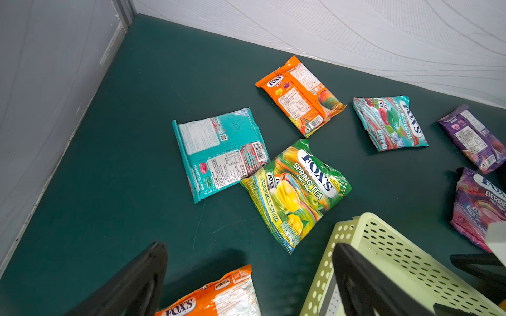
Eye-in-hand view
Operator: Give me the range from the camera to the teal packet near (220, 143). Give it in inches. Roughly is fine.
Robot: 12 in
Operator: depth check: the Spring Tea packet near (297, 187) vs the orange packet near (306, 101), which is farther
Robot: the orange packet
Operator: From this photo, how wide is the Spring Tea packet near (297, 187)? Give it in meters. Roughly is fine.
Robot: 0.15 m
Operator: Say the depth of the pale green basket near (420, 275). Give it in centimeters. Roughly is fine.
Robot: 26 cm
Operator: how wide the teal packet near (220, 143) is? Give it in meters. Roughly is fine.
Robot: 0.15 m
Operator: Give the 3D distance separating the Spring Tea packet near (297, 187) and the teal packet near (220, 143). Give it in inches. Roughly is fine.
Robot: 6 in
